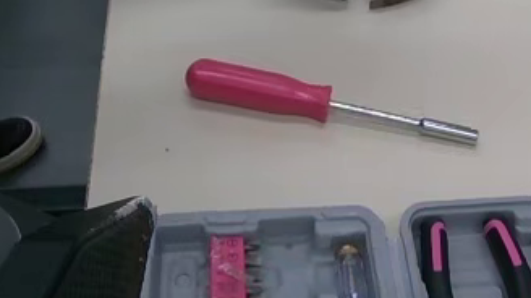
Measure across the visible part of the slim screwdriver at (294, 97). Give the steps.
Actual span ≈ 17.2 cm
Endpoints: (186, 75), (478, 135)
Span in the image = √((478 - 186)² + (135 - 75)²) = 298 px
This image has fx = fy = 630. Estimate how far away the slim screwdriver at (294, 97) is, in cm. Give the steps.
Distance = focal length × actual span / span in the image = 630 × 17.2 / 298 = 36.4 cm
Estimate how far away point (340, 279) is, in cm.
29.9
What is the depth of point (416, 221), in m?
0.315
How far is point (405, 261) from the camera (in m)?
0.299
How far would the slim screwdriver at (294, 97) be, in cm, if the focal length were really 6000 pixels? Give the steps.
Distance = focal length × actual span / span in the image = 6000 × 17.2 / 298 = 346.3 cm
